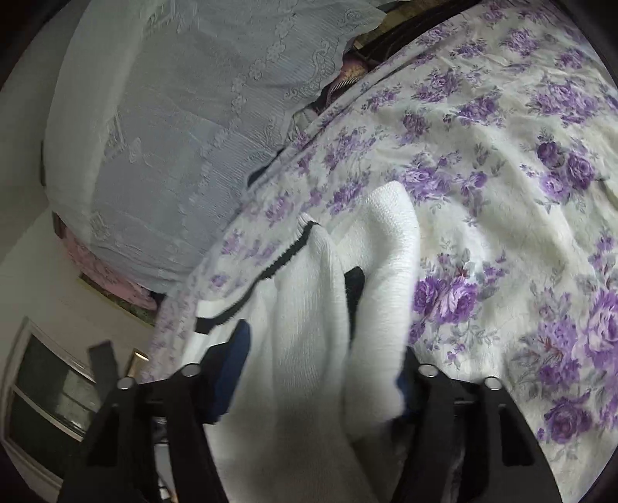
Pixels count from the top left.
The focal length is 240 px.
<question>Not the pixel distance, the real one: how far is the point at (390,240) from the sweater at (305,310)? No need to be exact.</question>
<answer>distance from the point at (390,240) to the sweater at (305,310) is roughly 7 cm</answer>
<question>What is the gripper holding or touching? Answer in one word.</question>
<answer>Garment</answer>
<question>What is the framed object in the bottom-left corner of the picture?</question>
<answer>It looks like a window with a pale frame and dark panes.</answer>
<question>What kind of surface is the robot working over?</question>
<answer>It is working over a bed covered with a floral fabric.</answer>
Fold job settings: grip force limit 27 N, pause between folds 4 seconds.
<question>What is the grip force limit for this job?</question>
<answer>27 N</answer>
